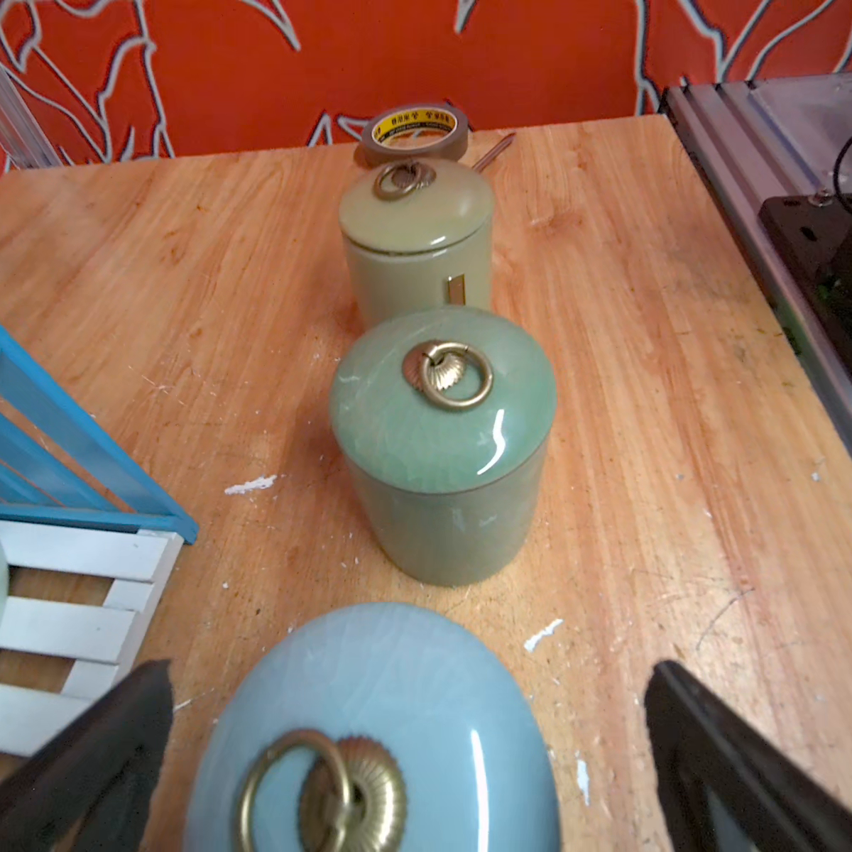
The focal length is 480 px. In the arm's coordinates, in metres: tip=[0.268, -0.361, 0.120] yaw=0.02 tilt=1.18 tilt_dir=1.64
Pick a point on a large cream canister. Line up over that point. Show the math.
Large cream canister: pixel (416, 214)
Where the gripper would land: (410, 696)
Error right in the image ≈ 0.005 m
Error up in the image ≈ 0.188 m
Image right, in the arm's axes = (cos(yaw), sin(yaw)) = (cos(0.02), sin(0.02)) = (1.000, 0.020)
Image up, in the arm's axes = (-sin(yaw), cos(yaw)) = (-0.020, 1.000)
Move = error right × image right + error up × image up = 0.005 × (1.000, 0.020) + 0.188 × (-0.020, 1.000) = (0.001, 0.188) m
Target = tip + move = (0.268, -0.361) + (0.001, 0.188) = (0.269, -0.173) m
Length of the move = √(0.001² + 0.188²) = 0.188 m
Lined up before the move (within 0.02 m)? 0.188 ≥ 0.02, so no
